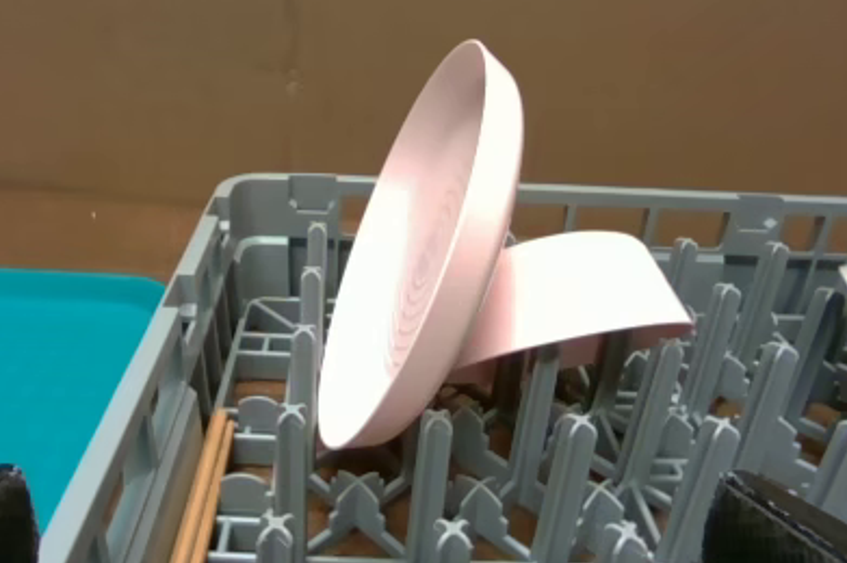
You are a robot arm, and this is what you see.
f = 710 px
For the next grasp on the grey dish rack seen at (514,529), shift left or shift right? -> right
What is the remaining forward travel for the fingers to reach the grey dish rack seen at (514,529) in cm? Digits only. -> 16.2
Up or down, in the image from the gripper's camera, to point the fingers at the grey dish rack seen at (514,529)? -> down
